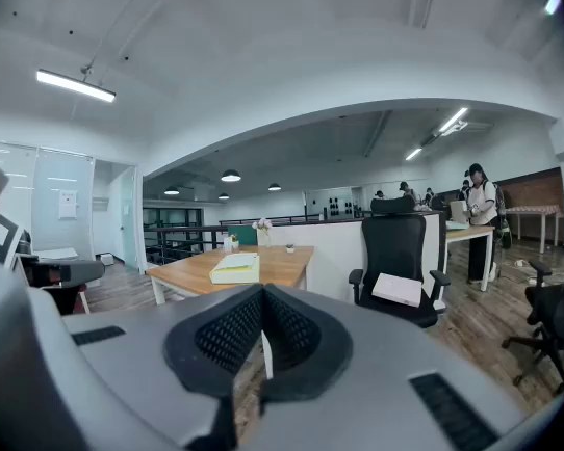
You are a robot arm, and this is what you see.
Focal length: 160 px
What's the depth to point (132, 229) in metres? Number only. 2.47
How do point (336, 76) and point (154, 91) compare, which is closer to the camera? point (336, 76)
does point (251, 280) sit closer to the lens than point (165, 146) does yes
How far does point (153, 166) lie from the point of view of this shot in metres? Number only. 2.39
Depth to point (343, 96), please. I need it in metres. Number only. 1.24
